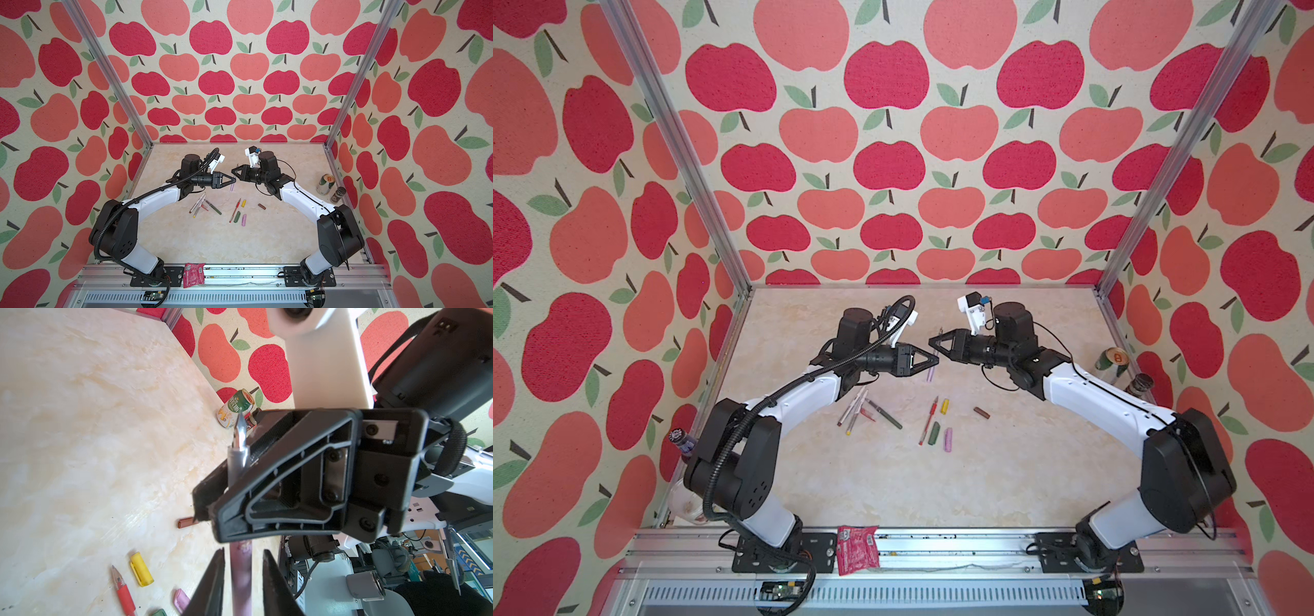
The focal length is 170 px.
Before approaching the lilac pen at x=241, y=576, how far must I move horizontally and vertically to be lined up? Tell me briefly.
I'd say 0.0 inches right and 0.4 inches down.
